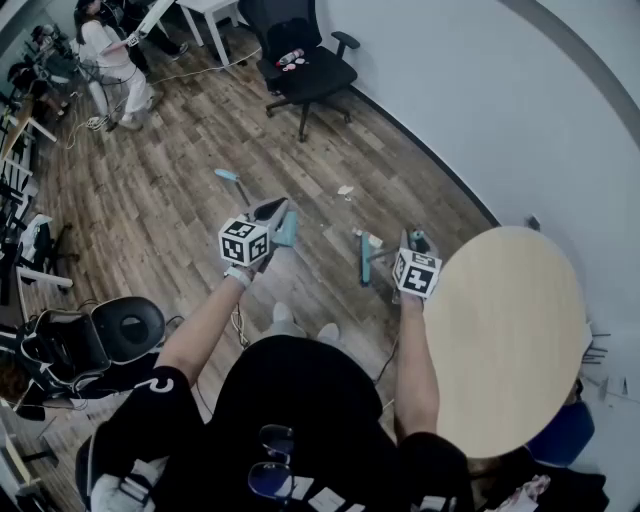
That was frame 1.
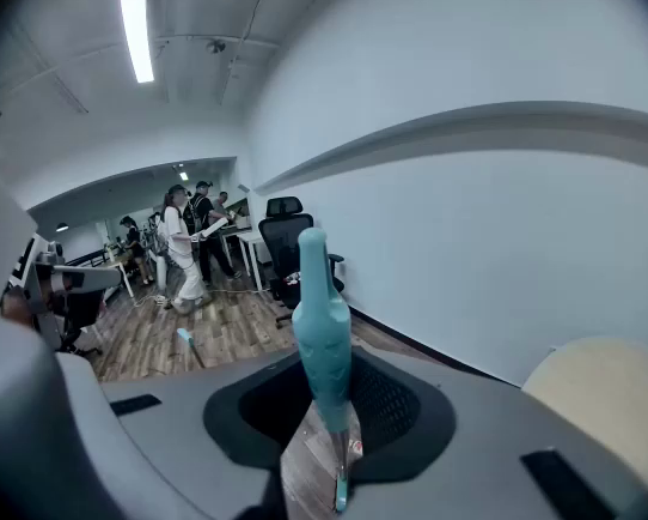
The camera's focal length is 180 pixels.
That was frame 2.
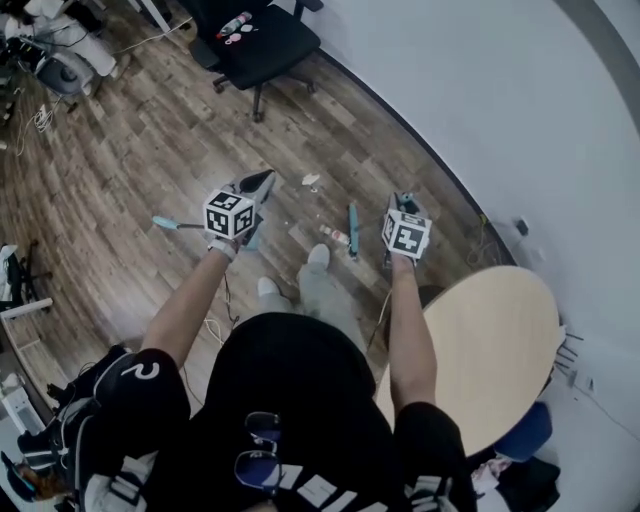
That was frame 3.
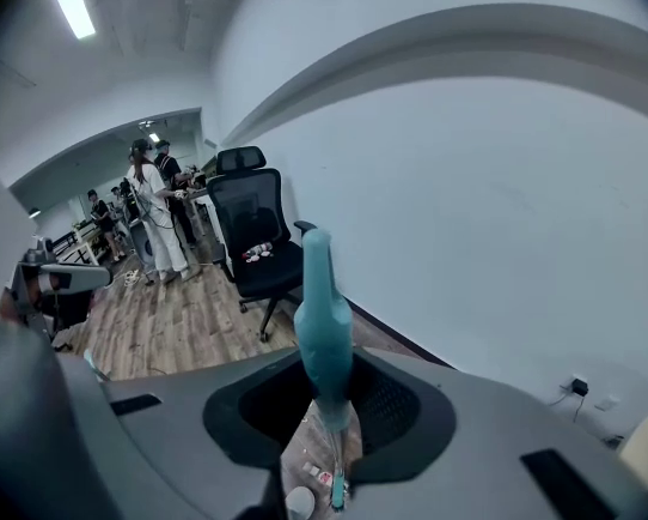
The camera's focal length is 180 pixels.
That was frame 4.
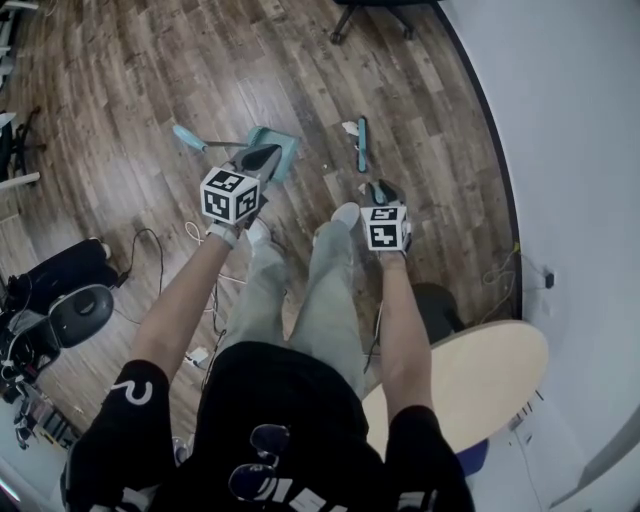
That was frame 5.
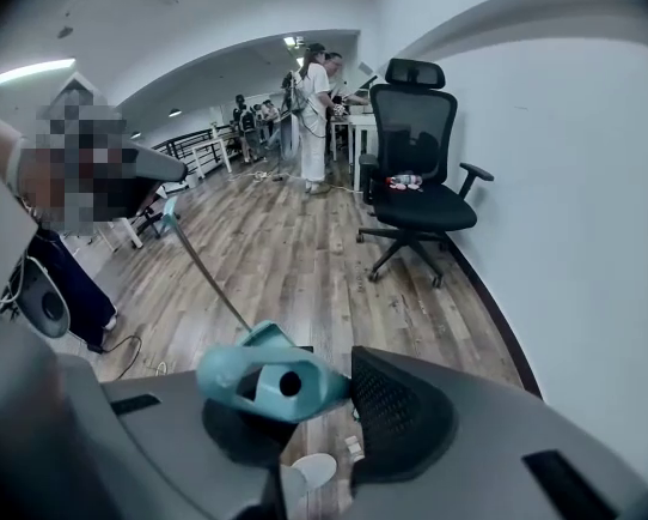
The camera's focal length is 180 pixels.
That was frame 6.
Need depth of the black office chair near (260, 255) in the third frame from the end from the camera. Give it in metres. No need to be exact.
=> That's 1.3 meters.
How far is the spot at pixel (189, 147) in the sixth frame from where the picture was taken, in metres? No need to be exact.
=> Maybe 2.9 meters.
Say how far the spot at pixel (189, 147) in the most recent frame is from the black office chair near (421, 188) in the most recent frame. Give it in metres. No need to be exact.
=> About 4.3 meters, straight-line.
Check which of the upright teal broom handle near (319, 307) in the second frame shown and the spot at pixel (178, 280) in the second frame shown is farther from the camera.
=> The spot at pixel (178, 280) in the second frame shown is the farther one.
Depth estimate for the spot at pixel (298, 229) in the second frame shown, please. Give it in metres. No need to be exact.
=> About 1.7 meters from the camera.
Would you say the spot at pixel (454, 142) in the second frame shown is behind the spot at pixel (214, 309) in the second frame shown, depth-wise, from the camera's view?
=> No.
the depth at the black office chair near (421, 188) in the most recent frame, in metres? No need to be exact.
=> Around 0.9 meters.
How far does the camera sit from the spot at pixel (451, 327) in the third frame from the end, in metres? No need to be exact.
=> 0.7 meters or so.
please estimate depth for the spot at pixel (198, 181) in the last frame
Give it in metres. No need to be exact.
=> 3.2 meters from the camera.
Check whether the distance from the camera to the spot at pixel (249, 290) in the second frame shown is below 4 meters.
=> Yes.
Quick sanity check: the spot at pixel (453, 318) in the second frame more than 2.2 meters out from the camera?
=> No.
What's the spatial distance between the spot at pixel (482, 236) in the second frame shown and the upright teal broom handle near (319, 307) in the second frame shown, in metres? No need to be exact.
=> 1.0 meters
